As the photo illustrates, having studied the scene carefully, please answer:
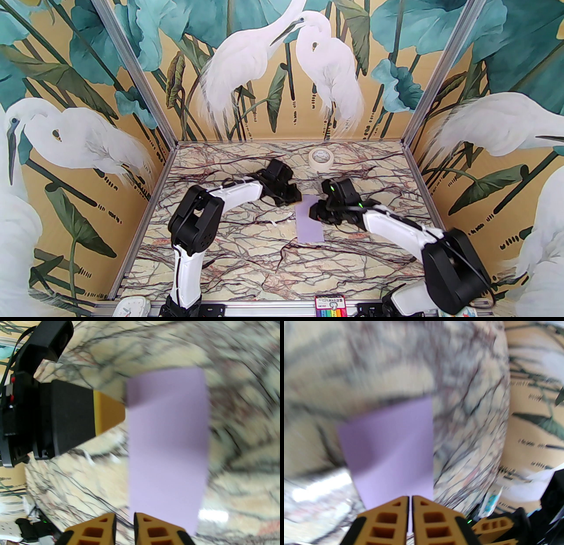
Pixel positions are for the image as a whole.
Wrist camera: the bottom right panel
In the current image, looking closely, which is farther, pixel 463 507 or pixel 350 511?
pixel 463 507

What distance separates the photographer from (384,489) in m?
0.134

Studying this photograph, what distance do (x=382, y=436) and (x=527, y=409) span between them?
577 mm

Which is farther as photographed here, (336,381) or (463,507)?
(463,507)

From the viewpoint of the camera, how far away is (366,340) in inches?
3.60

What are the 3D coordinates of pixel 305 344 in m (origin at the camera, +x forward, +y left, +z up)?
(0.062, 0.070, 0.056)

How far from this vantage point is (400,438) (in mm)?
134

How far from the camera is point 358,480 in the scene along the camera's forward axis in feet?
0.371

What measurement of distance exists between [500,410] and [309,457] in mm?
428

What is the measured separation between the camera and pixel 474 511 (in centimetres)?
41.9

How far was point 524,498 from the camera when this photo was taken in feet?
1.551

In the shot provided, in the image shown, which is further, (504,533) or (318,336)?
(504,533)

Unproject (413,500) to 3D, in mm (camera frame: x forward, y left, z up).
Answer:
(79, -2, -43)

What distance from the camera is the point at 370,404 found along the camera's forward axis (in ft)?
0.354

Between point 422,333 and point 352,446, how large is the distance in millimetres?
124

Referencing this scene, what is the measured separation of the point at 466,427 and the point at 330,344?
20.7cm

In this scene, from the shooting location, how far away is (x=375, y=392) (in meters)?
0.108
